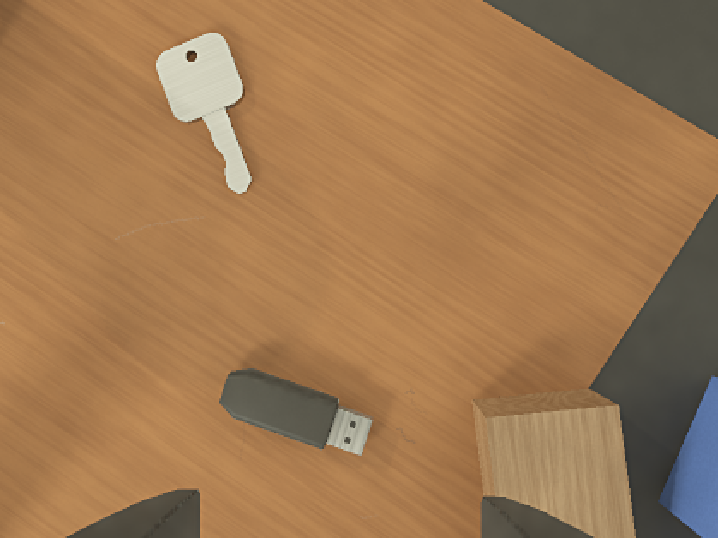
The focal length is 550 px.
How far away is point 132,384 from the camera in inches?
7.21

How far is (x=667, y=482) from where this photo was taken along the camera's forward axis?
17.9cm

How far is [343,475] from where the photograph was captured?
0.182 meters

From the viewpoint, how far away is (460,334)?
0.593 feet

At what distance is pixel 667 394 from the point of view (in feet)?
0.592

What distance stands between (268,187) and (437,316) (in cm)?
7.1

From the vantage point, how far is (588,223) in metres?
0.180

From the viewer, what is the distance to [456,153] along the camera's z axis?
180mm

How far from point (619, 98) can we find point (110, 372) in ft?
0.627

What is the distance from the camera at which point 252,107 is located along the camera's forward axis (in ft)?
0.596

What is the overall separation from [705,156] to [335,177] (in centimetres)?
11.8

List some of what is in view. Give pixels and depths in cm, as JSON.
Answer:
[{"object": "key", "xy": [208, 96], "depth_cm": 17.9}, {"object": "plug", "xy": [293, 410], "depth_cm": 17.2}, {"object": "block", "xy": [559, 460], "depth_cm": 15.9}]

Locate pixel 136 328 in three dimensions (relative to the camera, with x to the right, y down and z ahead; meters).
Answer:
(-0.076, 0.020, 0.183)

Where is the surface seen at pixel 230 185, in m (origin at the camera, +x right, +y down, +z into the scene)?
(-0.043, -0.028, 0.179)
